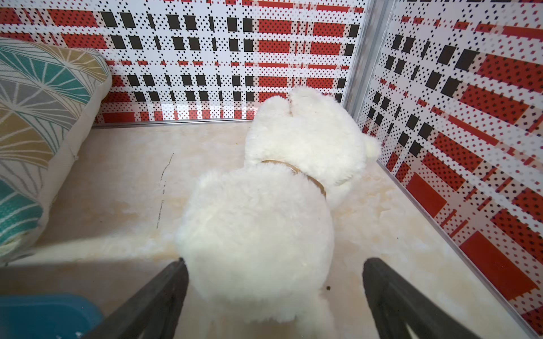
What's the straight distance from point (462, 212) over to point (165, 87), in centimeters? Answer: 60.1 centimeters
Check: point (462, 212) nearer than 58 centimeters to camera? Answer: Yes
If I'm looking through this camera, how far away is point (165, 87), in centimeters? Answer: 43.7 centimeters
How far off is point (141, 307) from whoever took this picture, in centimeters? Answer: 6.5 centimeters
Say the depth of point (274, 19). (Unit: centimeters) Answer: 38.5 centimeters
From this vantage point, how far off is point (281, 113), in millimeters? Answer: 226 millimeters
